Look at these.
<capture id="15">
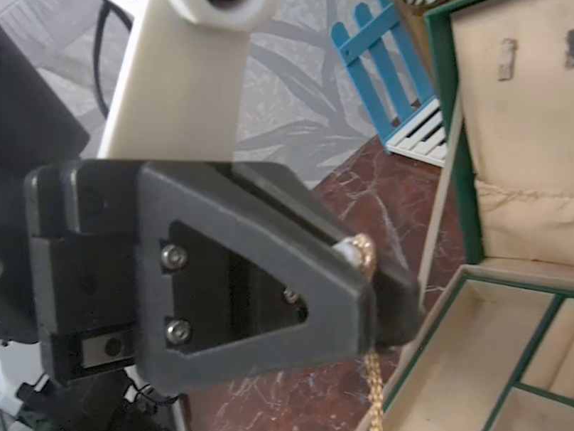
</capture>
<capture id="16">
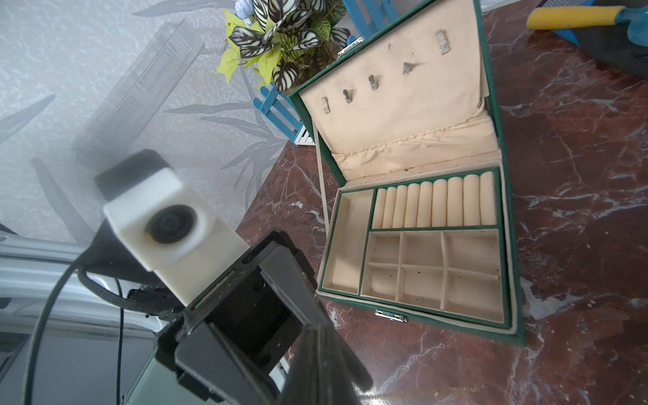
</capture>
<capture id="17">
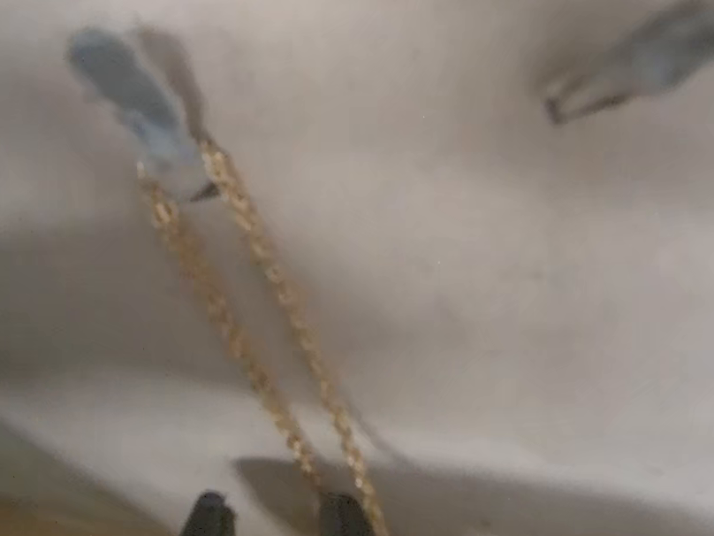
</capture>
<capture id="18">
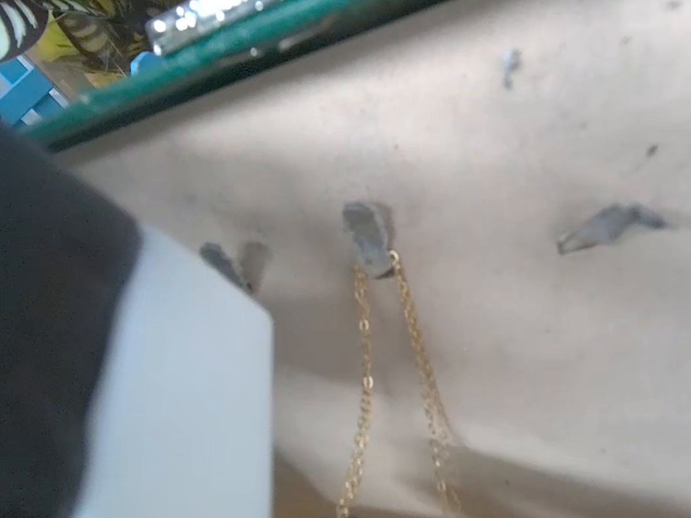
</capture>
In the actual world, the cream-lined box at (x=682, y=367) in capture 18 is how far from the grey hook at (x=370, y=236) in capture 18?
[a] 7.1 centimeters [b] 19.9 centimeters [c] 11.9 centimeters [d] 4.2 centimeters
a
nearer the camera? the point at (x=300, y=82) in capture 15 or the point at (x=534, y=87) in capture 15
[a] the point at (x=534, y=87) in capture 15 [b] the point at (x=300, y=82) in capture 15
a
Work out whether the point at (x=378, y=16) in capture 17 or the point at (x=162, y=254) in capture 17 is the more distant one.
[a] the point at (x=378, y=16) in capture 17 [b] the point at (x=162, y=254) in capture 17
b
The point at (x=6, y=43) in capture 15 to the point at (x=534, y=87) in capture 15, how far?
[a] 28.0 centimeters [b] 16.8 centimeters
a
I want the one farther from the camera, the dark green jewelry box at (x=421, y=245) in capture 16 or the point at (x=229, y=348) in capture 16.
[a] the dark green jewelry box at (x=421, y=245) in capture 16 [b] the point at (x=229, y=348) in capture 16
a
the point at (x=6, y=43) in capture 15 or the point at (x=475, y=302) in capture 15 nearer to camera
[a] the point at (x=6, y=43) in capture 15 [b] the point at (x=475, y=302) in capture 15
a
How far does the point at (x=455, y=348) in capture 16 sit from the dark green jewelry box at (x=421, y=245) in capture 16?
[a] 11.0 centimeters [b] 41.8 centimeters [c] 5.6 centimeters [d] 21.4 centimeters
a
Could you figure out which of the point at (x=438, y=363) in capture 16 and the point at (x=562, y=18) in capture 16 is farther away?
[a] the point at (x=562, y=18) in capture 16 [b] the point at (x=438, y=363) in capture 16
a
